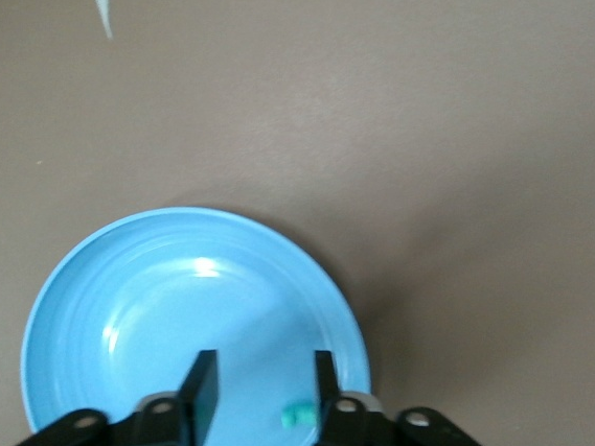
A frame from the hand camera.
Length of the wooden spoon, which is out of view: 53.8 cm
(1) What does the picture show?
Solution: A black two-fingered gripper is over a shiny round blue plate with a small teal-green object by one finger, all against a plain greyish-brown surface.
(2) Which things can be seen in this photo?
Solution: A blue plate, a small teal-green object, two black gripper fingers, a plain greyish-brown surface and a pale pointed shape at the top edge.
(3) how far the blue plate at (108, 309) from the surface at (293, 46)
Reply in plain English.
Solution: The straight-line distance between the blue plate at (108, 309) and the surface at (293, 46) is 18.9cm.
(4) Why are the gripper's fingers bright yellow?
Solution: They aren't yellow; the gripper's fingers are black.
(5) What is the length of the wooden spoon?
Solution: The wooden spoon is 53.8 cm long.
